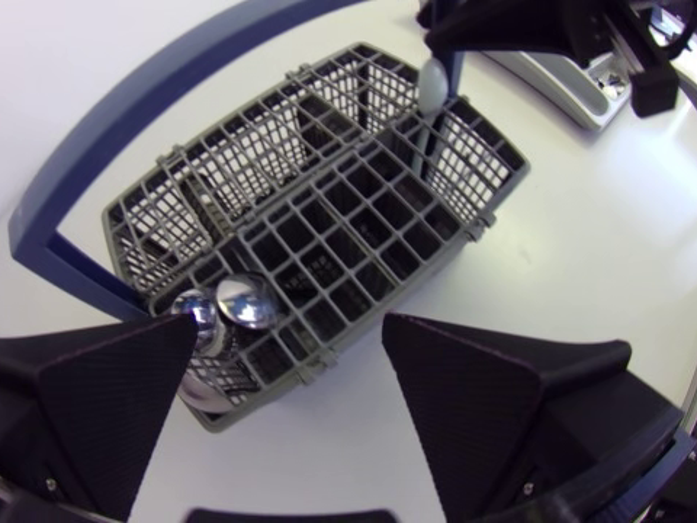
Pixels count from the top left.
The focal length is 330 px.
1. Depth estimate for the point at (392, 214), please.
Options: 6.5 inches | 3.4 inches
6.5 inches
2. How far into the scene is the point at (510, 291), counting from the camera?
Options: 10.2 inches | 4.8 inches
10.2 inches
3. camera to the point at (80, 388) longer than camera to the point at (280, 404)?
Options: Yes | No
No
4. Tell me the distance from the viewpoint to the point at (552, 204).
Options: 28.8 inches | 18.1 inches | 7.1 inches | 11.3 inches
11.3 inches
